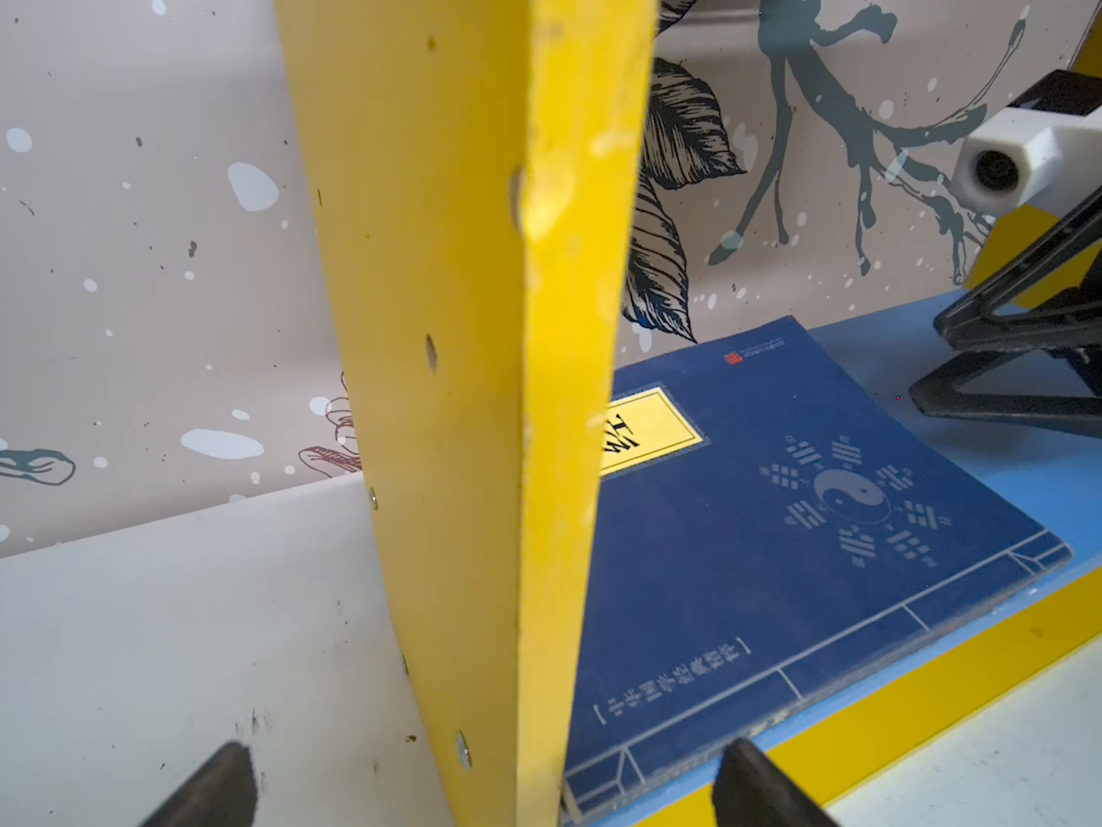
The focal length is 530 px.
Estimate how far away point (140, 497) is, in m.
0.471
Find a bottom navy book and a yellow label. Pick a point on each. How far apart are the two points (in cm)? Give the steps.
Bottom navy book: pixel (801, 545), depth: about 17.2 cm
Yellow label: pixel (650, 430), depth: about 20.8 cm
Gap across the image: about 5.3 cm
Depth gap = 20.8 - 17.2 = 3.6 cm
Total distance = sqrt(gap across the image^2 + depth gap^2) = sqrt(5.3^2 + 3.6^2) = 6.4 cm
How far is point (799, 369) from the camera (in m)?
0.229
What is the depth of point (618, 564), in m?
0.168
